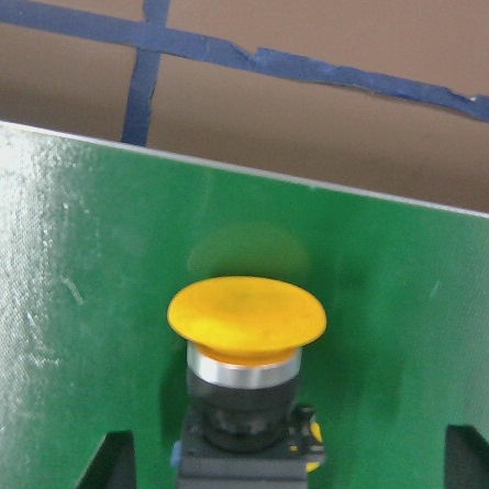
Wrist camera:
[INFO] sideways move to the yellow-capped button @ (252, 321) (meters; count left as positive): 0.01
